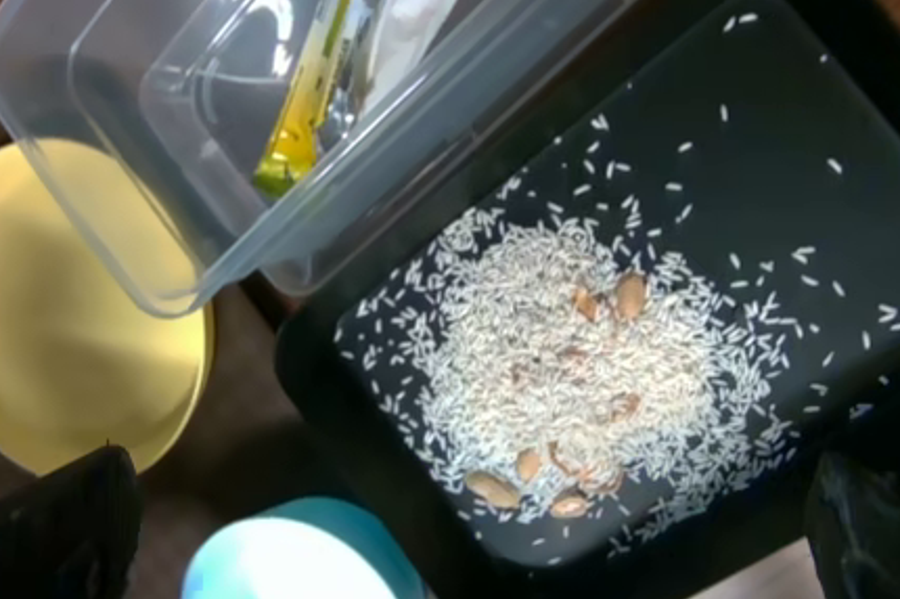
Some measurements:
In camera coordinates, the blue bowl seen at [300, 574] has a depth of 0.35 meters.
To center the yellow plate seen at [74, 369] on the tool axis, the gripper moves 0.22 meters to the left and 0.14 meters down.
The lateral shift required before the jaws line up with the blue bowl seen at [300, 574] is 0.09 meters to the left.
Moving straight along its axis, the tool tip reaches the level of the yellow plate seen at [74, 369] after 0.25 meters.
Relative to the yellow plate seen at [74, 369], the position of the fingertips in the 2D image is lower.
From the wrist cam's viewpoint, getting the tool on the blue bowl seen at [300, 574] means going down.
